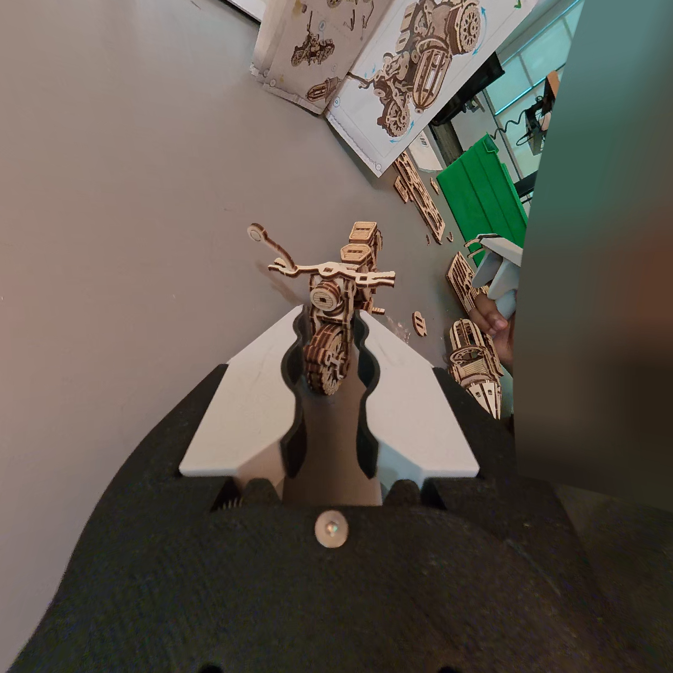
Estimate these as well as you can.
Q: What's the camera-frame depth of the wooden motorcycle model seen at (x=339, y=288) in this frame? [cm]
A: ~13.1cm
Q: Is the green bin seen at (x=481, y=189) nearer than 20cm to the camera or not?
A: No
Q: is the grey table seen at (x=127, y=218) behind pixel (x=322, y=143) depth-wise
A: No
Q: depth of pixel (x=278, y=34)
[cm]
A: ~19.5cm
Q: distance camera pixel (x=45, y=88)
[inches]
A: ~4.3in
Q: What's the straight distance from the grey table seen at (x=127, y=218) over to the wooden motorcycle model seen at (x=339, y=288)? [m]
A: ~0.093m
